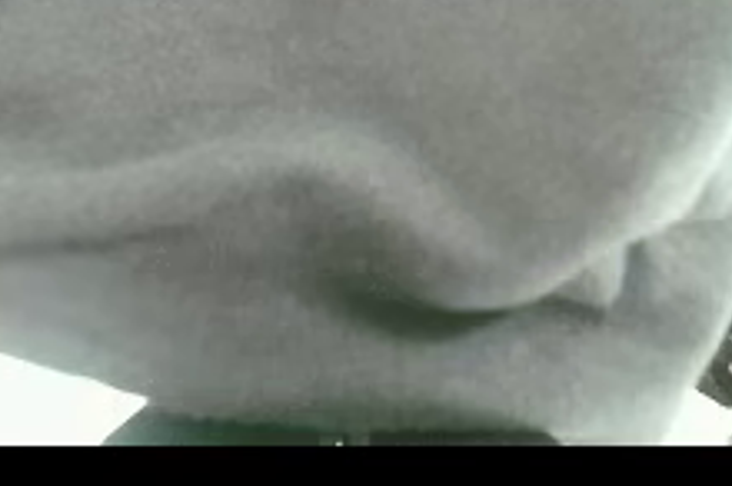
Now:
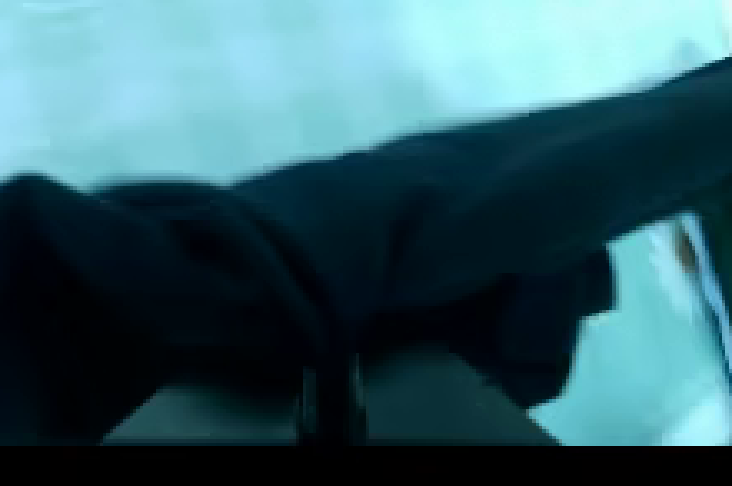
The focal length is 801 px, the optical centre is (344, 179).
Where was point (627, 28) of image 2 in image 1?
out of view
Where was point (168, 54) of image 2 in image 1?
out of view
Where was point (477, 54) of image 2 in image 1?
out of view
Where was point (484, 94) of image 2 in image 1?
out of view
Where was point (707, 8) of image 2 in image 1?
out of view
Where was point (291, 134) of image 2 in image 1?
out of view
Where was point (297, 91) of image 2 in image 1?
out of view
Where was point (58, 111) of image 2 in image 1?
out of view
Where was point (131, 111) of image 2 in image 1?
out of view
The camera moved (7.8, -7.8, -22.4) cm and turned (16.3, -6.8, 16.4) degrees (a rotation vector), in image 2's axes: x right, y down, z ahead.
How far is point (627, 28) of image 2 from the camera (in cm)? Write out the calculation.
Match in image 1: out of view, so can't triangulate
Depth ≈ 73.4 cm
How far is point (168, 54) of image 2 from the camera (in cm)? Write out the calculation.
Match in image 1: out of view, so can't triangulate
Depth ≈ 45.6 cm
